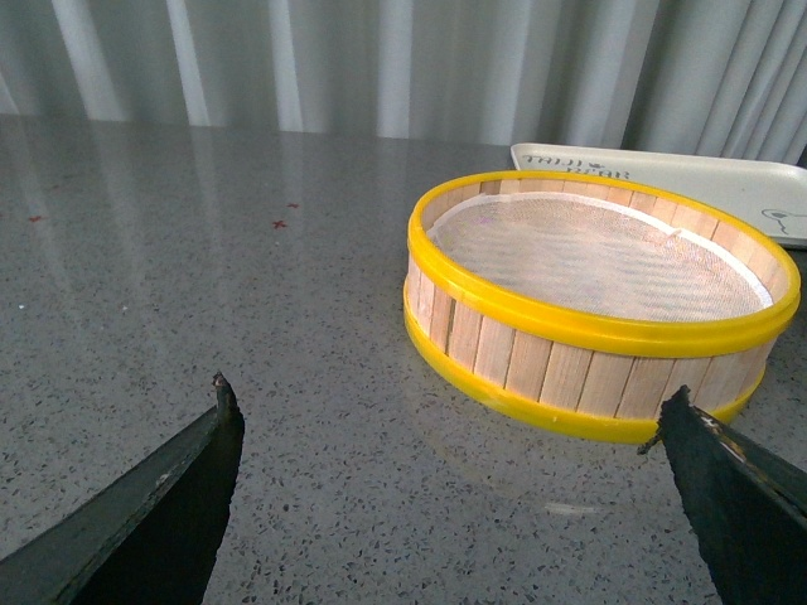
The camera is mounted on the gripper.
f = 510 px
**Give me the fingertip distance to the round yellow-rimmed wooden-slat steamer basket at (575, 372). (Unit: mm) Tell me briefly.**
Something like 143 millimetres.

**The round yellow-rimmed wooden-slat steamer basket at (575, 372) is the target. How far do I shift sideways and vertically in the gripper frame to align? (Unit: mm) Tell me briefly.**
Move the gripper 69 millimetres right and 68 millimetres down.

